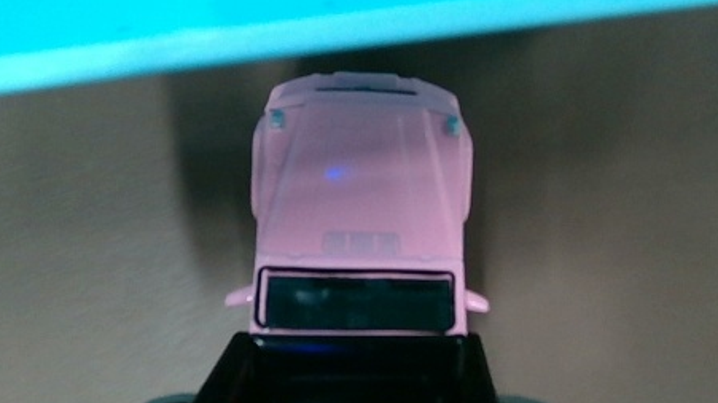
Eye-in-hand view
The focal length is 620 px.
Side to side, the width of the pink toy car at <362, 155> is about 5 cm.
